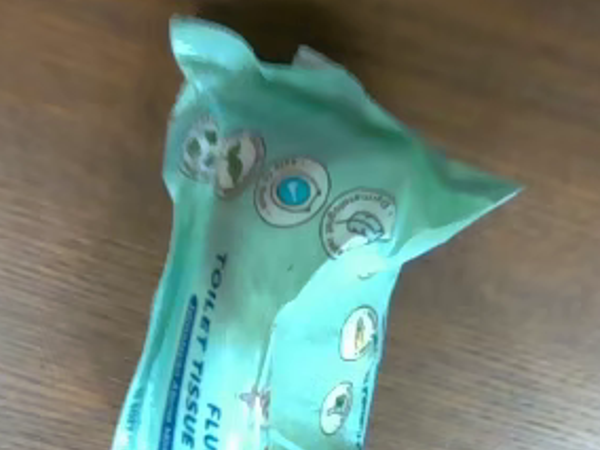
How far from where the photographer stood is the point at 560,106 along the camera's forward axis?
0.162m

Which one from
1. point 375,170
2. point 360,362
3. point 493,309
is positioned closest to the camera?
point 375,170

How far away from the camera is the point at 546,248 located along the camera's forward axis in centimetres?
17.1

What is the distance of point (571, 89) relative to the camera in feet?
0.526

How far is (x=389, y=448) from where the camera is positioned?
0.187m

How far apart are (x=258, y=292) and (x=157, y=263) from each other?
2.45 inches

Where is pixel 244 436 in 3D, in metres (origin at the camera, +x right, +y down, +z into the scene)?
(-0.011, 0.040, 0.131)

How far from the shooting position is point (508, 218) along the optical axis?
0.169m

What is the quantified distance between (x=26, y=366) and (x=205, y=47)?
9.8 cm

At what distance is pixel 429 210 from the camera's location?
4.45 inches

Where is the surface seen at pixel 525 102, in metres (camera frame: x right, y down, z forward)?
(0.053, -0.029, 0.161)

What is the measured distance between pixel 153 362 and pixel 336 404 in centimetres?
4.2

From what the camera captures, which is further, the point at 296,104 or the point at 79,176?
the point at 79,176

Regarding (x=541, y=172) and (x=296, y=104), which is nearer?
(x=296, y=104)

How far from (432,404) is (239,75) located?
10.0 centimetres

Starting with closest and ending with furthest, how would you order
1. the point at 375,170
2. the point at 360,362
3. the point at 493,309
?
the point at 375,170 → the point at 360,362 → the point at 493,309

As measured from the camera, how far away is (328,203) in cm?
11.8

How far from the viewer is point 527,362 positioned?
0.179m

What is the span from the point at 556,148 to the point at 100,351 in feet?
0.415

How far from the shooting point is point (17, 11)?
159 millimetres

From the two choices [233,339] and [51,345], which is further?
[51,345]

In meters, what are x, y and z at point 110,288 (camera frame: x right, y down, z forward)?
(-0.048, 0.016, 0.177)

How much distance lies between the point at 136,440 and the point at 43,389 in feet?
0.162
